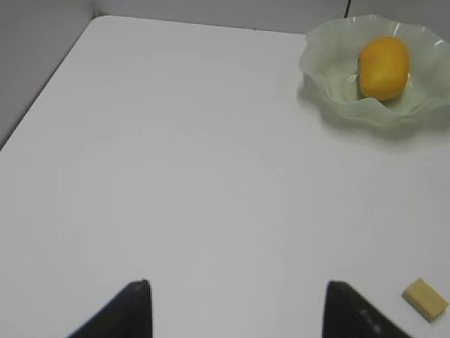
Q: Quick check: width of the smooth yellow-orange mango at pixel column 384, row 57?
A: Roughly 0.060 meters.
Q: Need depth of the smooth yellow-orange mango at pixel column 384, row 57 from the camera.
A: Roughly 0.551 meters.
